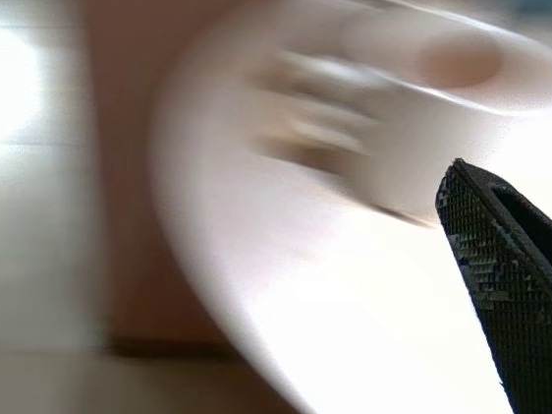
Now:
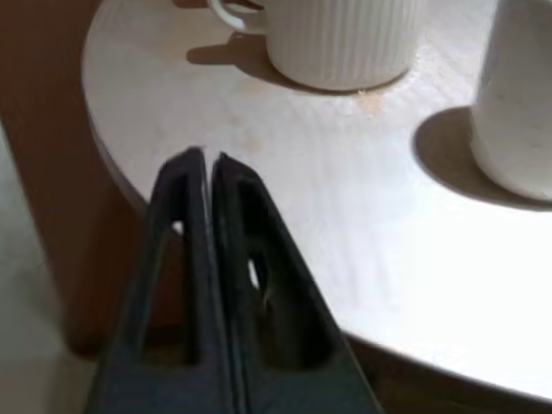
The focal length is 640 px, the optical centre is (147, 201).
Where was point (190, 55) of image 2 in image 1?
[264, 143]
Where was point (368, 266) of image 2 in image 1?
[407, 402]
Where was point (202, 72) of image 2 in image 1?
[278, 164]
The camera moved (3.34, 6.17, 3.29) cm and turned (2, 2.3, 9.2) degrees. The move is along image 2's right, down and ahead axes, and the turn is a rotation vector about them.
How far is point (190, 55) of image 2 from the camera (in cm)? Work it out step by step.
In image 1: (264, 143)
Lens distortion: small
With the camera's turn undone = (264, 143) rotated by (-2, -2.3, -9.2) degrees = (229, 150)
Shift in y = 150 - 55 = 95 px
Pixels from centre = 150 - 201 = -51 px
Depth = (focal length * move down - pixels from centre * move ahead) / shift = (640 * 6.17 - (-51) * 3.29) / 95 = (3948.8 - (-167.79)) / 95 = 4116.59 / 95 = 43.3 cm
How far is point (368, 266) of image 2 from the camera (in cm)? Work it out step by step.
In image 1: (407, 402)
Lens distortion: small
With the camera's turn undone = (407, 402) rotated by (-2, -2.3, -9.2) degrees = (410, 381)
Shift in y = 381 - 266 = 115 px
Pixels from centre = 381 - 201 = 180 px
Depth = (focal length * move down - pixels from centre * move ahead) / shift = (640 * 6.17 - 180 * 3.29) / 115 = (3948.8 - 592.2) / 115 = 3356.6 / 115 = 29.2 cm
